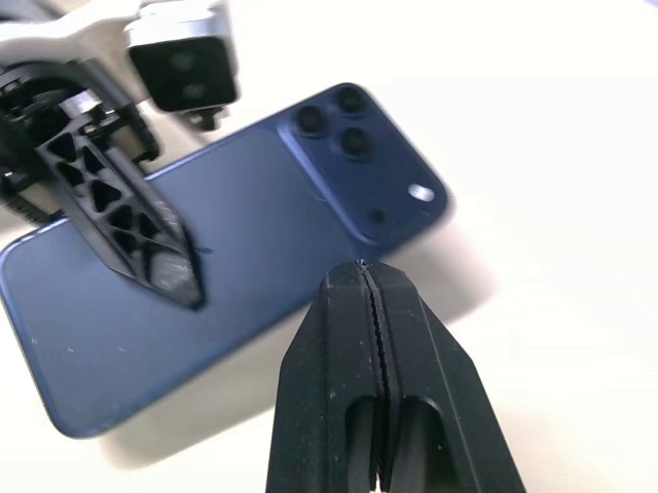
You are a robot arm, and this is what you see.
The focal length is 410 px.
deeper of the surface at (295, 362) and the surface at (79, 278): The surface at (79, 278)
distant one of the surface at (390, 334), the surface at (25, 80): The surface at (25, 80)
lens-to-surface at (329, 367) distance: 6.1 cm
the surface at (100, 277) distance to camera: 12.2 cm
the surface at (19, 241) camera range: 12.4 cm
the surface at (25, 80) to the surface at (100, 277) dist: 6.7 cm
